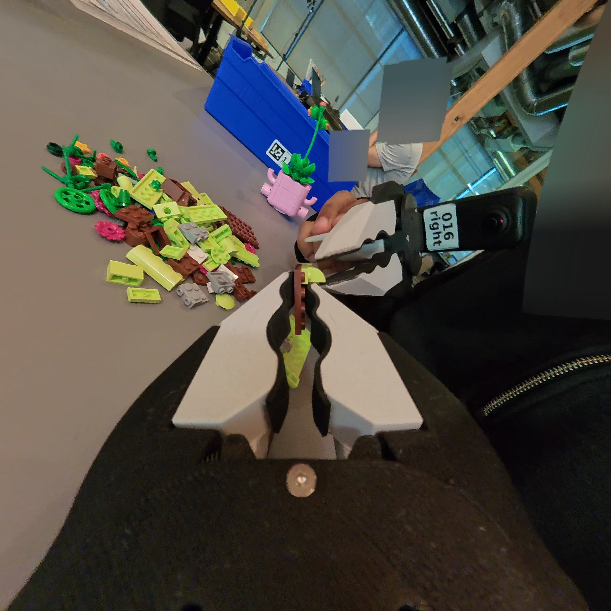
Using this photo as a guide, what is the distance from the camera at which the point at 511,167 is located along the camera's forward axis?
418.4 cm

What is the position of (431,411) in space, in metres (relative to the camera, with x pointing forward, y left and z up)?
(0.067, -0.033, -0.028)

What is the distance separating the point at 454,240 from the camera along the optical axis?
0.228 m

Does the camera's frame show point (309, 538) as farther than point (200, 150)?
No

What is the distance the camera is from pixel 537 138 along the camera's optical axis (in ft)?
10.366

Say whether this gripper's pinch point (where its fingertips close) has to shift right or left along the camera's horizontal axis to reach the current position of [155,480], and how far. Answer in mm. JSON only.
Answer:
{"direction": "left", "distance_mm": 31}

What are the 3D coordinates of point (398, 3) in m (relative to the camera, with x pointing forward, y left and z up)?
(4.351, -1.580, 5.128)

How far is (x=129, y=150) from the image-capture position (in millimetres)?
224

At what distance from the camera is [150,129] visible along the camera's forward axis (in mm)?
268

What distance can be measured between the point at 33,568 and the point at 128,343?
3.22 inches

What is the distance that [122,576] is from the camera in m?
0.039

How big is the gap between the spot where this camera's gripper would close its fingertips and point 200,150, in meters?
0.278

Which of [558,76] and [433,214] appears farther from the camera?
[558,76]

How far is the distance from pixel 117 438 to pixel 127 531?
0.024 metres

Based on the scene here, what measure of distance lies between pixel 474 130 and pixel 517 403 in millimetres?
6611

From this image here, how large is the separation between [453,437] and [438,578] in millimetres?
29

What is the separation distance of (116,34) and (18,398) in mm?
494

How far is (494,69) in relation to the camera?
2.102 meters

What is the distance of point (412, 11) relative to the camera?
13.977 feet

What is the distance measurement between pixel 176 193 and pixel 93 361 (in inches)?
5.51

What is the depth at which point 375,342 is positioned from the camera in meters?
0.089

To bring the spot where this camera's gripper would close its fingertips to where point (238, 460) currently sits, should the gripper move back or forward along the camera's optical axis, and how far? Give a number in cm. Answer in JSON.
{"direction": "back", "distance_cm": 9.9}

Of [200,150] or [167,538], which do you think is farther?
[200,150]

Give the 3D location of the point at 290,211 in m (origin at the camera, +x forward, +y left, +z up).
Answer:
(0.376, 0.022, 0.138)

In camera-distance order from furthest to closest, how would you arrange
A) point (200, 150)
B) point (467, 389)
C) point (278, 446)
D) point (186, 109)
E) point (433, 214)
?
point (186, 109) → point (200, 150) → point (433, 214) → point (467, 389) → point (278, 446)

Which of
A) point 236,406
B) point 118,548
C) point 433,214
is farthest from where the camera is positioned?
point 433,214

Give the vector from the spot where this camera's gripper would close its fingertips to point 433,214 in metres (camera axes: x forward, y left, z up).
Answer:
(0.083, -0.118, 0.069)
